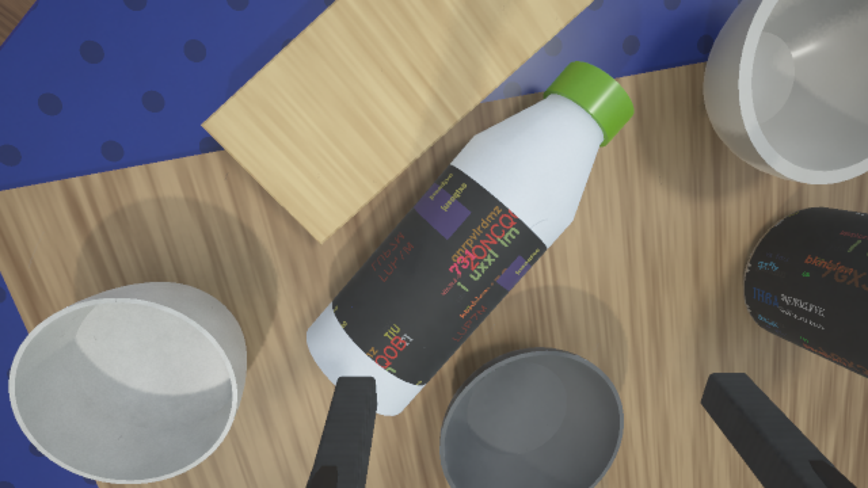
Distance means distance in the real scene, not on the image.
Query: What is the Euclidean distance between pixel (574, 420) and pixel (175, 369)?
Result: 7 inches
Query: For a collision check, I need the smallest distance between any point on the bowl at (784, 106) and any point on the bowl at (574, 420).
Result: 4 inches
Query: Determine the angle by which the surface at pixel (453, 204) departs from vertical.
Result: 43 degrees
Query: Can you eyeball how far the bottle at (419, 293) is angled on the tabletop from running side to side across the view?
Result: 48 degrees
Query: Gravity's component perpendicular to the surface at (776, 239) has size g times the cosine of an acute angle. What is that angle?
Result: 90 degrees
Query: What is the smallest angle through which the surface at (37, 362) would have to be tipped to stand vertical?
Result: 4 degrees
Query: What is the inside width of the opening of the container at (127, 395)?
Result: 3 inches
